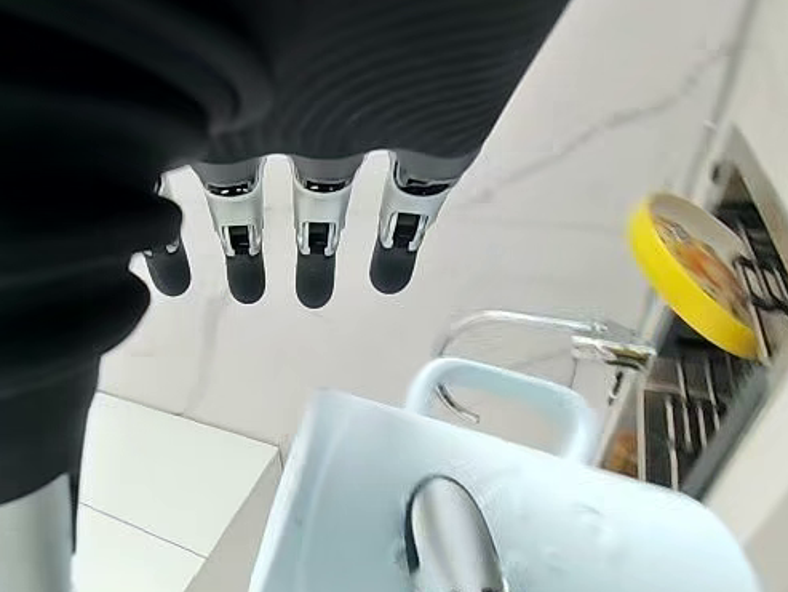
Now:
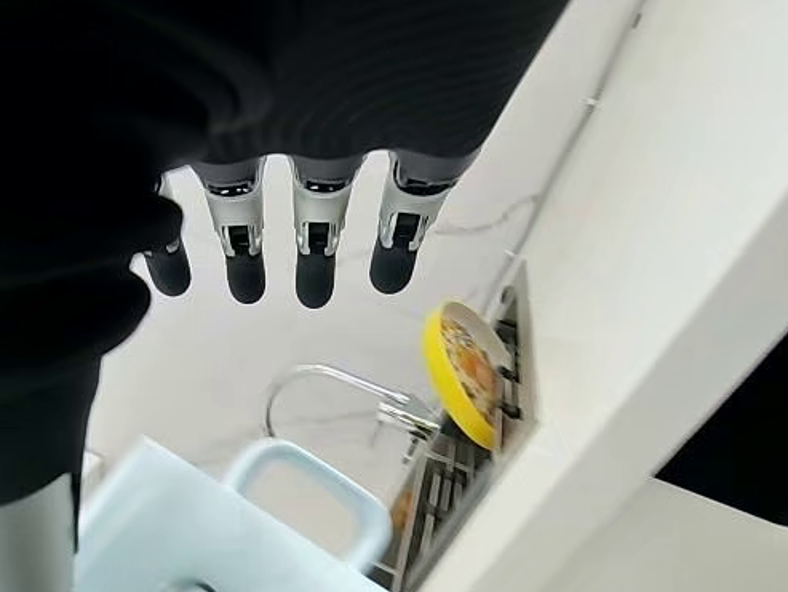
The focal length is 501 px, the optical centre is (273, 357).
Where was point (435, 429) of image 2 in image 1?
[649, 355]
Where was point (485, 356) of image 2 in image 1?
[709, 249]
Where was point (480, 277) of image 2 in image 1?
[671, 162]
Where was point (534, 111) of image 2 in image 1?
out of view
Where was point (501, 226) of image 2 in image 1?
[688, 95]
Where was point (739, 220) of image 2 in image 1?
out of view
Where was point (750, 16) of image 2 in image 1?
out of view
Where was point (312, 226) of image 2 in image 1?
on the gripper
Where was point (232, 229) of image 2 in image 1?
on the gripper
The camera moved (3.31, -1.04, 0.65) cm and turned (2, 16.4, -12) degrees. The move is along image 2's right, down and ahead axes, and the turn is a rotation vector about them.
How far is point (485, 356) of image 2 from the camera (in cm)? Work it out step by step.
Same point in image 1: (709, 249)
Lens distortion: small
Corrected for the turn = (709, 249) rotated by (-2, -16.4, 12) degrees = (511, 347)
Parallax in x = 511 − 485 = 26 px
Pixels from centre = 511 − 273 = 238 px
Depth = (focal length × move right − pixels from centre × move ahead) ÷ parallax = (501 × 3.31 − 238 × 0.65) ÷ 26 = (1658.31 − 154.7) ÷ 26 = 1503.61 ÷ 26 = 57.8 cm
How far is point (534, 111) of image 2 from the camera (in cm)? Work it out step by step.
Same point in image 1: out of view, so can't triangulate
Depth by eye ≈ 67.2 cm
